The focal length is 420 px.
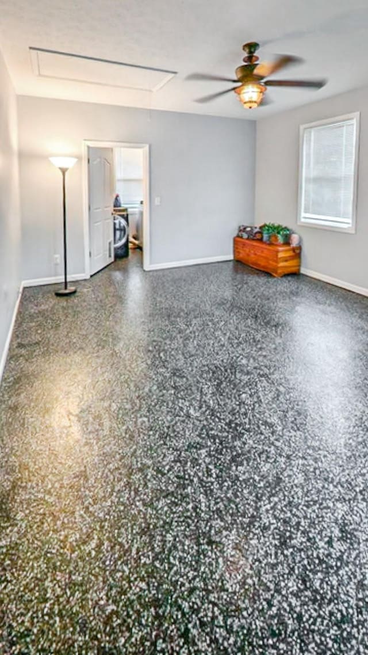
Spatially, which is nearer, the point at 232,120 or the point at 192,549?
the point at 192,549

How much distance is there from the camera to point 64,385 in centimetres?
300

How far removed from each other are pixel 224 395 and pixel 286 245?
4181 mm

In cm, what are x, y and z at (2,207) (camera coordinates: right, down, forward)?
(-153, -101, 359)

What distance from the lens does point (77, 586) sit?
1448 mm

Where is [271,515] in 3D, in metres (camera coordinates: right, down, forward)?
(0.37, 0.79, 1.78)

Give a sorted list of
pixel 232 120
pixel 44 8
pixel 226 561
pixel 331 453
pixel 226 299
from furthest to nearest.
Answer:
pixel 232 120 > pixel 226 299 > pixel 44 8 > pixel 331 453 > pixel 226 561

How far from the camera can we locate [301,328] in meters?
4.19

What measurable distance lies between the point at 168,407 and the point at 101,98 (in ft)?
14.9

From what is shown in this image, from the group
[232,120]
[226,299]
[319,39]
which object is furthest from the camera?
[232,120]

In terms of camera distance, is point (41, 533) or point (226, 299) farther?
point (226, 299)

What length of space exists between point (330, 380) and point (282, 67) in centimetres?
309

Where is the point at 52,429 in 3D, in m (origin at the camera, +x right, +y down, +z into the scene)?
(-0.76, 0.59, 2.45)

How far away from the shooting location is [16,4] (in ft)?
9.36

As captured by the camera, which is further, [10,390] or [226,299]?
[226,299]

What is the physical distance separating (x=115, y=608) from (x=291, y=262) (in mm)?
5714

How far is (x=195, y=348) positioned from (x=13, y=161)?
3.06 metres

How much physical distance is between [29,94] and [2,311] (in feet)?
11.4

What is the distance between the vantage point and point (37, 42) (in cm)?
354

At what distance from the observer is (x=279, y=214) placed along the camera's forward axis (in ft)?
22.8

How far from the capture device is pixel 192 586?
4.77 feet

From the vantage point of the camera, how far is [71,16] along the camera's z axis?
3.04 m

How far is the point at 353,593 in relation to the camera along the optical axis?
4.67 feet
